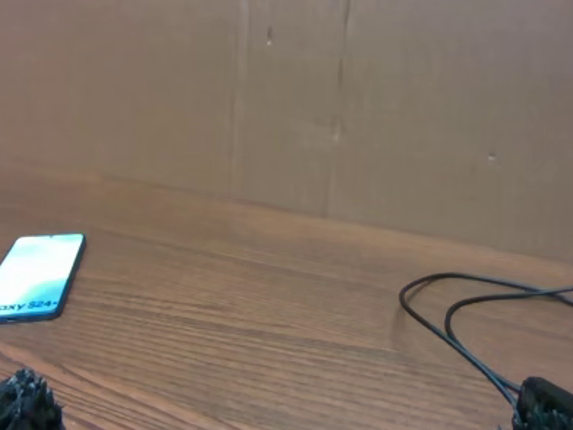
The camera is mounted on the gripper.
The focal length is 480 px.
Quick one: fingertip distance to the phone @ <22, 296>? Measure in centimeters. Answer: Looks like 41.9 cm.
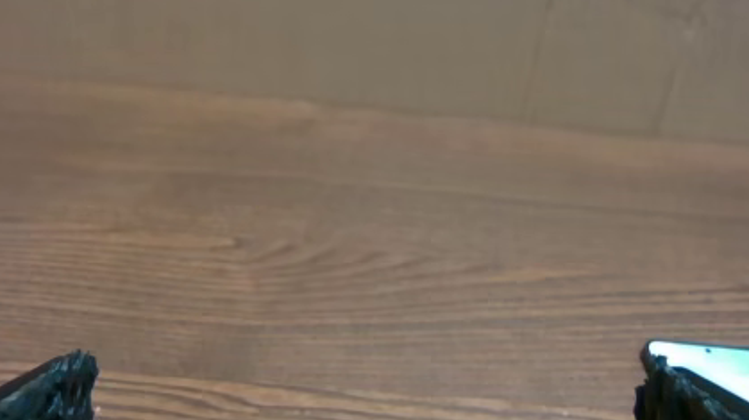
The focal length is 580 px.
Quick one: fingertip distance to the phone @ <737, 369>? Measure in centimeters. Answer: Looks like 31.1 cm.
